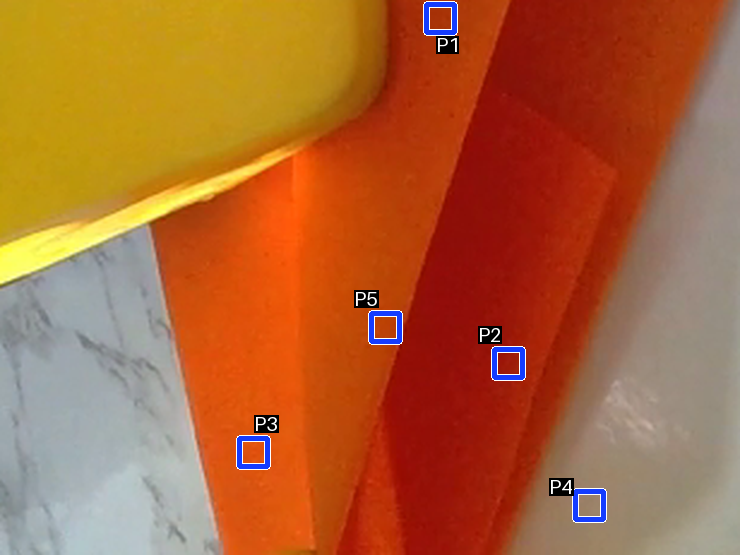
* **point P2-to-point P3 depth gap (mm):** 28
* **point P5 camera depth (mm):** 78
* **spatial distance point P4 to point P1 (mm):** 41
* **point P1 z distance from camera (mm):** 70
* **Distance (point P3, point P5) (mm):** 36
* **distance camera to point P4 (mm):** 79
